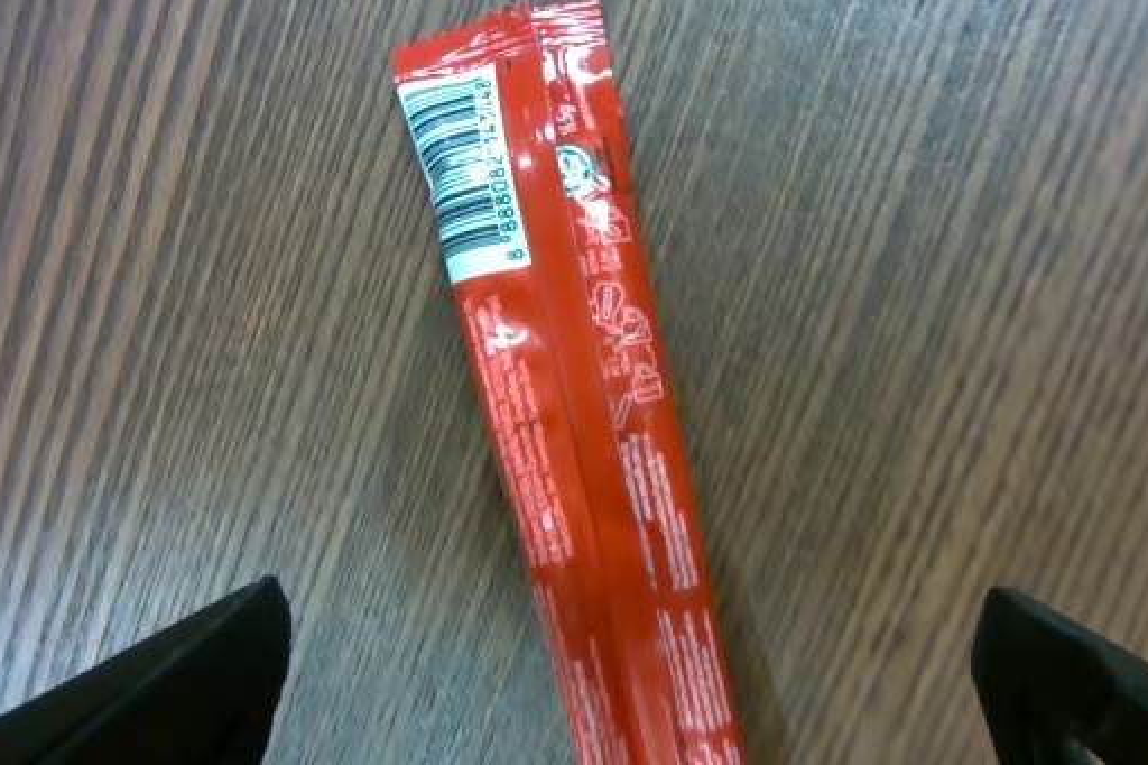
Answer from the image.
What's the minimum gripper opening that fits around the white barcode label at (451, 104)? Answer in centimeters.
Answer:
About 1.3 cm
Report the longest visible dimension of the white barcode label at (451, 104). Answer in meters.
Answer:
About 0.031 m
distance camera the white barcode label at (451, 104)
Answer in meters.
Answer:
About 0.109 m
